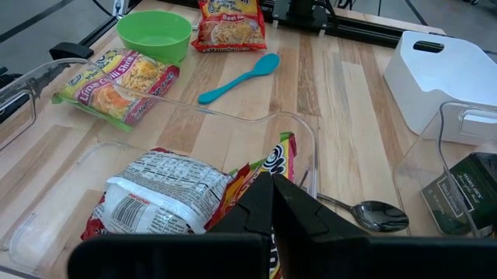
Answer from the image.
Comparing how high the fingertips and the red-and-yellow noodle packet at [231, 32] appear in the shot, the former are lower.
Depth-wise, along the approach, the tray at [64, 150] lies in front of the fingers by 17cm.
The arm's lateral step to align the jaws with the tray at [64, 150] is 23cm left.
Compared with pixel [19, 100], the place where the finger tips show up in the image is lower.
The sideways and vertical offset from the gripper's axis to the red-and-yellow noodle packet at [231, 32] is 4cm left and 8cm up.
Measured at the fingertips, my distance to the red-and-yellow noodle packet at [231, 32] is 41cm.
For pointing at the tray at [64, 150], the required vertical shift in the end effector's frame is down.
